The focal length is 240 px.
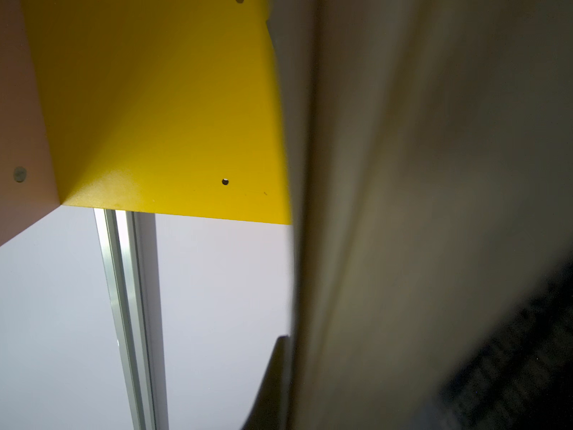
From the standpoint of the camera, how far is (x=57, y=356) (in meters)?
0.374

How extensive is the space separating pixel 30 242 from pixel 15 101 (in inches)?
7.73

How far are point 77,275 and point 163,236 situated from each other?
111 mm

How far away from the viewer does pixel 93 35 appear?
16.7 centimetres

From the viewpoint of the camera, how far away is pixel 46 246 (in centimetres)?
29.4

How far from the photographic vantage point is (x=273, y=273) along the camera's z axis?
1.216ft

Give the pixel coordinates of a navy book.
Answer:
[446,185]

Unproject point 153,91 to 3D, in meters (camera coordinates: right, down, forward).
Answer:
(-0.099, -0.087, 0.186)

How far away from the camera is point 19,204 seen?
0.173m

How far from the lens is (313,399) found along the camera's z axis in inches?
2.90

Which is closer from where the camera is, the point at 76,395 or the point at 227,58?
the point at 227,58

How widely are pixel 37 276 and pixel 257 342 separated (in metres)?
0.314

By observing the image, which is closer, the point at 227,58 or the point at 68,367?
the point at 227,58

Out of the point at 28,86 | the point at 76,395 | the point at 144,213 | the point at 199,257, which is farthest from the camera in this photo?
the point at 76,395

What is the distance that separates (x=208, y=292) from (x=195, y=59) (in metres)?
0.291

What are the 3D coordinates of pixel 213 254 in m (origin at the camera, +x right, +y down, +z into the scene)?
(-0.099, 0.050, 0.339)

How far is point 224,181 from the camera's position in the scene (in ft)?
0.743

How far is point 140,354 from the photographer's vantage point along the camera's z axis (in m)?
0.369
